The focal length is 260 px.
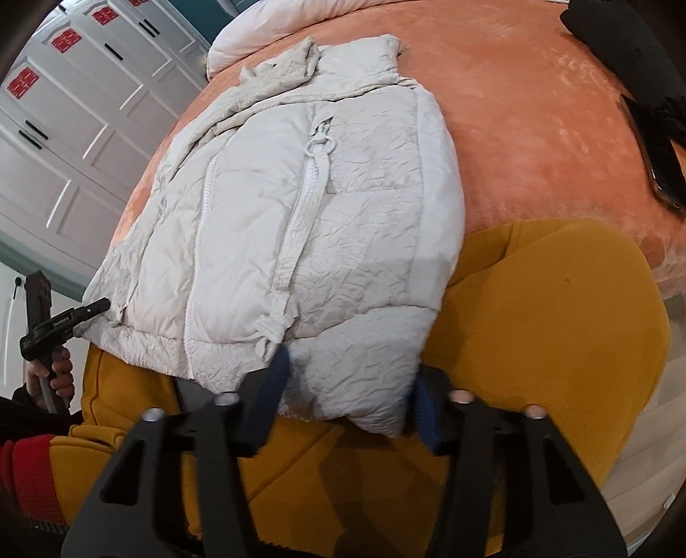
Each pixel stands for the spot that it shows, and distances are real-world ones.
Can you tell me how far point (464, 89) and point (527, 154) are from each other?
0.431 feet

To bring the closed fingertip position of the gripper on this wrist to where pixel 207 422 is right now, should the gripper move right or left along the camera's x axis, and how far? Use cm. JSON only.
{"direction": "left", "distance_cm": 4.2}

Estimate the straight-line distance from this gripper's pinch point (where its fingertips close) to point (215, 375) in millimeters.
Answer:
81

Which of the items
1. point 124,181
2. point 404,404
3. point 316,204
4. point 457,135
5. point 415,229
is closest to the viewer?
point 404,404

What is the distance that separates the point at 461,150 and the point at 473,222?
7.8 centimetres

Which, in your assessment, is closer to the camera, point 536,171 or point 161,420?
point 161,420

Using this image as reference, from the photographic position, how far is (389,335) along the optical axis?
0.10 metres

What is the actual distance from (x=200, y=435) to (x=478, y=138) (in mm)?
278

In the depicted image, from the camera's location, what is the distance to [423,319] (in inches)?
4.24

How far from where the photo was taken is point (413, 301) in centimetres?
11.2

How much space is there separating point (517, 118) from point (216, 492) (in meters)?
0.33

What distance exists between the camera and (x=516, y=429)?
0.201 feet

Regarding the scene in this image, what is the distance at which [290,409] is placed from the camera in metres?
0.11

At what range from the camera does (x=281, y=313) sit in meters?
0.13

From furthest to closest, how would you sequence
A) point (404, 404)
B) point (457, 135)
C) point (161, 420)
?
point (457, 135)
point (404, 404)
point (161, 420)

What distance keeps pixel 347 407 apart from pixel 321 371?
20 mm

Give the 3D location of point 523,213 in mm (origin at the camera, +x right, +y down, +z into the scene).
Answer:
(134, -51, 159)

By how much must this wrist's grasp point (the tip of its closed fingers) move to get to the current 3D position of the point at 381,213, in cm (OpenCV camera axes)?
(1.9, -7.2, 0.4)

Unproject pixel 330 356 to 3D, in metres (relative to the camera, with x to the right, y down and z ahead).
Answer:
(-0.005, 0.031, 0.110)

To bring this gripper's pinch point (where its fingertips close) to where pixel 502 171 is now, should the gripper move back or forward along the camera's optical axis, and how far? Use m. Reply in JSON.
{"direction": "forward", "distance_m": 0.047}

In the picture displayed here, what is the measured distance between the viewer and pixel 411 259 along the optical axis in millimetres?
118

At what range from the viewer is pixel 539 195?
157 mm

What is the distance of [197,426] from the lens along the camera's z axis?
0.06 metres

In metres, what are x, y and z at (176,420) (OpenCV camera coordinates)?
(-0.055, 0.046, 0.067)

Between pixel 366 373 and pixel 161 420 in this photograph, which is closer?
pixel 161 420

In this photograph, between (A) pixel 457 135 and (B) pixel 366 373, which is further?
(A) pixel 457 135

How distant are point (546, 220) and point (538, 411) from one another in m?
0.14
